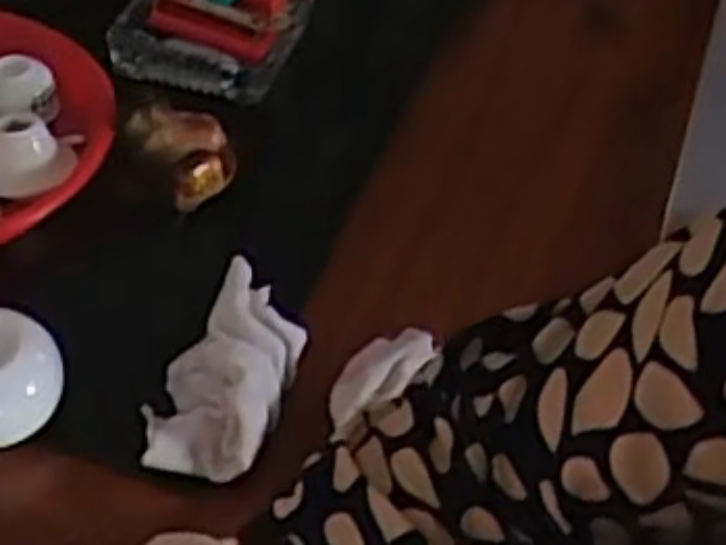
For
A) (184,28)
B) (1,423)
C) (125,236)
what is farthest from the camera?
(184,28)

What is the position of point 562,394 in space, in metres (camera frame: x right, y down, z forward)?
(0.052, 0.032, 0.340)

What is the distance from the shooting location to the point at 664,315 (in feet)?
1.053

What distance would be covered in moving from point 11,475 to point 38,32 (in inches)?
14.05

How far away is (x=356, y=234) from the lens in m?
0.809

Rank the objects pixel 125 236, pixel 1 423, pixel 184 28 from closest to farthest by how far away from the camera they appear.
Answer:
pixel 1 423 → pixel 125 236 → pixel 184 28

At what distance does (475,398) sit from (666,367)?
0.221 feet

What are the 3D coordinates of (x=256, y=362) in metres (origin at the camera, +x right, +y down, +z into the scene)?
(-0.053, 0.045, 0.645)

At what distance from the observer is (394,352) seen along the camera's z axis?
67.3 cm

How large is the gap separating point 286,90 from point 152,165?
0.459 feet

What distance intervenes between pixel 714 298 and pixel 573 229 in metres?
0.563

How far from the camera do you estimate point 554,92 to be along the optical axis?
2.998 feet

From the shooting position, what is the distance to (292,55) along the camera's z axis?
912 mm

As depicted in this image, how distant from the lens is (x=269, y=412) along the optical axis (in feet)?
2.163

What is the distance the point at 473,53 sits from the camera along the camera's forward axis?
93.4cm

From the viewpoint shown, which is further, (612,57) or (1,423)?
(612,57)

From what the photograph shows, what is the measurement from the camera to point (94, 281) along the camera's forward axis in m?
0.826

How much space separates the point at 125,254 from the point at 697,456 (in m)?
0.559

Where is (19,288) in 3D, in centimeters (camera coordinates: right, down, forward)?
(-21.7, 1.0, 80.0)

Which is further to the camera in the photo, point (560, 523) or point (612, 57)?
point (612, 57)

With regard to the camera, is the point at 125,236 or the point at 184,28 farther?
the point at 184,28

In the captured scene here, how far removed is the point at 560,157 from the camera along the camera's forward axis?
0.874 m

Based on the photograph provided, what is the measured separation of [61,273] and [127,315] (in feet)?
0.228
